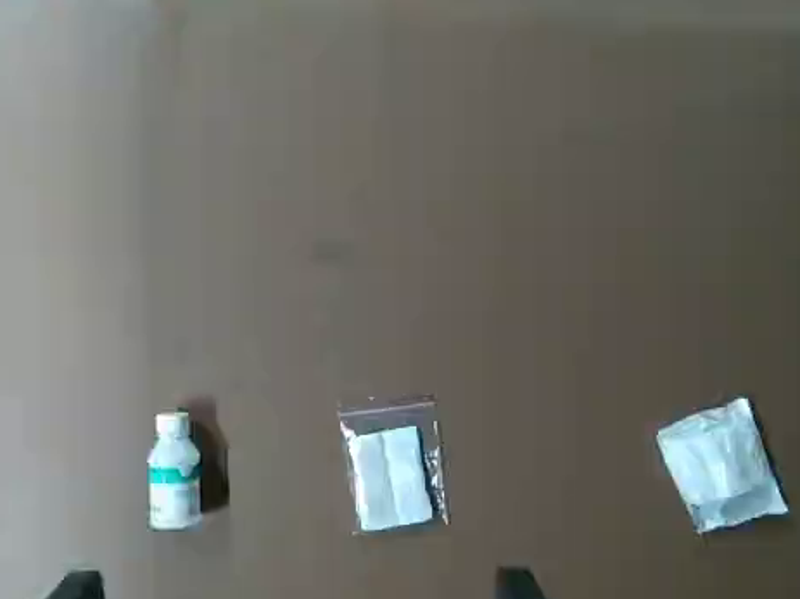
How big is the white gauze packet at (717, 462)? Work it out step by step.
Actual span ≈ 10.9 cm
Edges: (700, 414), (740, 524)
Span in the image = √((740 - 700)² + (524 - 414)²) = 117 px
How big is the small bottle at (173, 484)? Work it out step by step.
Actual span ≈ 10.1 cm
Edges: (172, 413), (175, 529)
Span in the image = √((175 - 172)² + (529 - 413)²) = 116 px
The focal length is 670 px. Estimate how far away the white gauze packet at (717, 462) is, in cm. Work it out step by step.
Depth = focal length · actual span / span in the image = 670 · 10.9 / 117 = 62.4 cm
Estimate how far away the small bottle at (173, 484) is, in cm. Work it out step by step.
Depth = focal length · actual span / span in the image = 670 · 10.1 / 116 = 58.3 cm
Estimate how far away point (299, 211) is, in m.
0.62
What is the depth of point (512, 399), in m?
0.62
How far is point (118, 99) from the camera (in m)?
0.63
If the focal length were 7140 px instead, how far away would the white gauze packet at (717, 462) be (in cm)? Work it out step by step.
Depth = focal length · actual span / span in the image = 7140 · 10.9 / 117 = 665.2 cm
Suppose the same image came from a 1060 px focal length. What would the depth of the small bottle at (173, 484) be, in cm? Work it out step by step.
Depth = focal length · actual span / span in the image = 1060 · 10.1 / 116 = 92.3 cm
